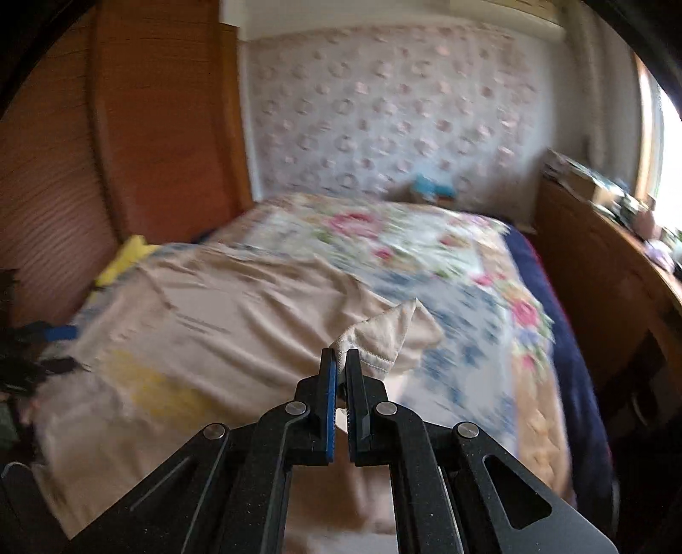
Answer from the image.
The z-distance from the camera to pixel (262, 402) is 9.2 inches.
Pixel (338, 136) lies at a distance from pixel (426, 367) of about 79.2 inches.
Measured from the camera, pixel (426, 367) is 10.2 inches away.
